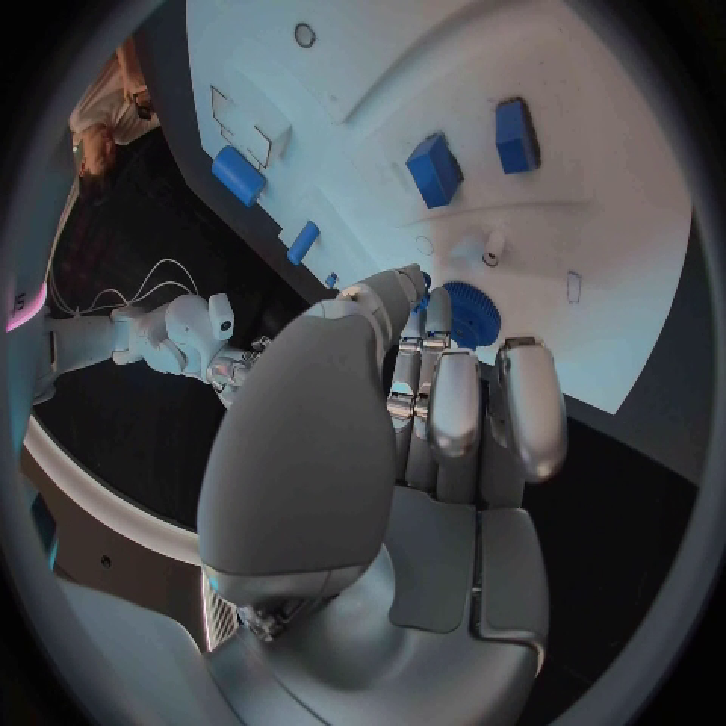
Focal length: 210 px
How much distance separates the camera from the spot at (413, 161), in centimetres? 6.5
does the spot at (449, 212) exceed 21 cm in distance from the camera No.
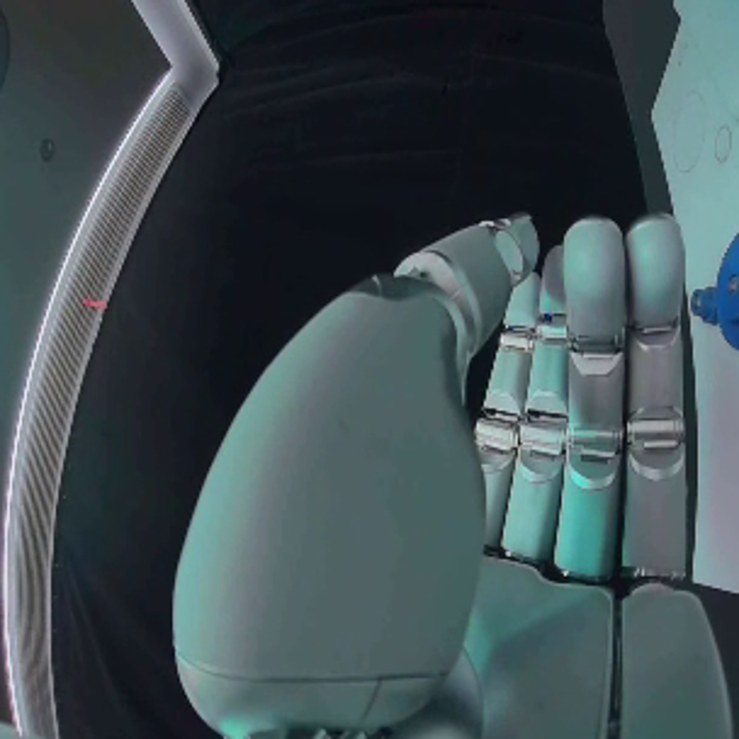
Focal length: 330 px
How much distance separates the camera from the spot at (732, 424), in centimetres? 12.3
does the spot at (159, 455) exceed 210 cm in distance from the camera No.
